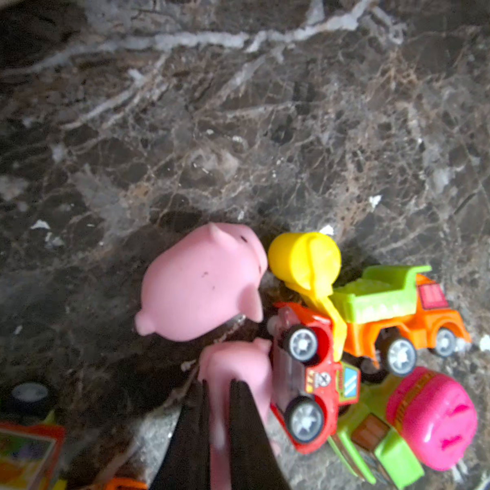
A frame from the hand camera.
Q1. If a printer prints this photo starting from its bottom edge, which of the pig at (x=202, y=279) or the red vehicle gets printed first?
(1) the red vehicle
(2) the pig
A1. 1

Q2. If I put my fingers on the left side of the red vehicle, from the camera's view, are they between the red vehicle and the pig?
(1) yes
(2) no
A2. 1

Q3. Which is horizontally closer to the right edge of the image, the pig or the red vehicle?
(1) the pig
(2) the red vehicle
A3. 2

